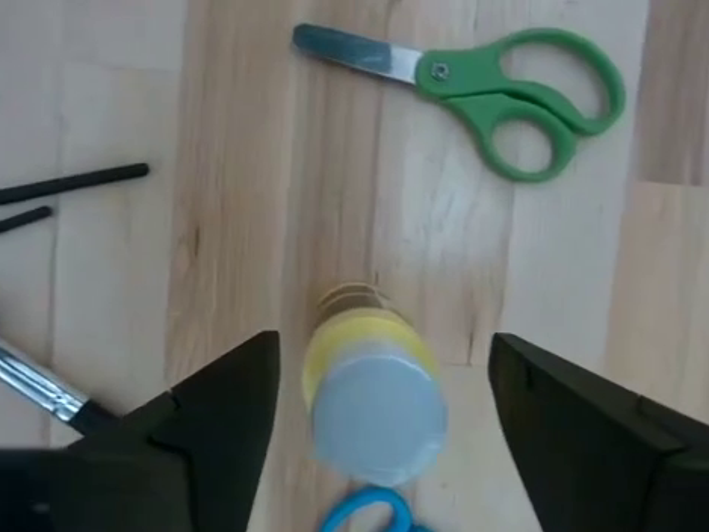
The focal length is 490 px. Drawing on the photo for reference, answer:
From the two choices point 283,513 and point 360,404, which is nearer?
point 360,404

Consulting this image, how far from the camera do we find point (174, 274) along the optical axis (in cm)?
18.8

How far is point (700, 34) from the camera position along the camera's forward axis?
0.627ft

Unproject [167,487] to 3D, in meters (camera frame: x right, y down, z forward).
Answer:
(-0.021, 0.024, 0.053)

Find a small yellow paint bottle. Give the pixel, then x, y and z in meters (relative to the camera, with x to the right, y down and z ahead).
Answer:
(375,390), at (0.004, 0.023, 0.091)

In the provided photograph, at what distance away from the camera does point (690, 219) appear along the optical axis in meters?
0.197

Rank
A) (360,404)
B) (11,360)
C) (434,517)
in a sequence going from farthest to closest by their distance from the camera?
(434,517), (11,360), (360,404)

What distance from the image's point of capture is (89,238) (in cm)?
18.5

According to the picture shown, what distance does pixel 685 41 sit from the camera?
0.191 metres

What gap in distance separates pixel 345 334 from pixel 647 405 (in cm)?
5.7

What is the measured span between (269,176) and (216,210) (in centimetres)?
2.4

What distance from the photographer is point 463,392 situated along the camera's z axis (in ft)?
0.648

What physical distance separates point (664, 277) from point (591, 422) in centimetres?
15.7

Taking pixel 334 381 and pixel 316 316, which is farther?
pixel 316 316

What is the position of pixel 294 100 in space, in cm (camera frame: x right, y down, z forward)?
(-2.3, -6.3, 18.5)

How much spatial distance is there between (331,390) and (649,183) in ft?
0.551

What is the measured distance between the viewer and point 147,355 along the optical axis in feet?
0.622

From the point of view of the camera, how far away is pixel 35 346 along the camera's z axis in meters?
0.187
